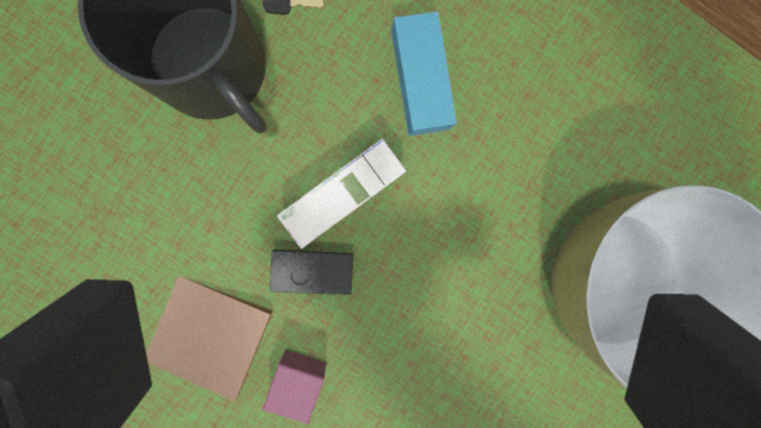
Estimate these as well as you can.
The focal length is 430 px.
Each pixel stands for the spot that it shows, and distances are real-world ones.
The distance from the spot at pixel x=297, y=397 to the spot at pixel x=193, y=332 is 9.8 centimetres.
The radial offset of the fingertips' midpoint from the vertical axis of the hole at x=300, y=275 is 4.9 centimetres.
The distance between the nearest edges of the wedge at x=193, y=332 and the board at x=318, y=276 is 1.6 centimetres.
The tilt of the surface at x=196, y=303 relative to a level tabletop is 9 deg.
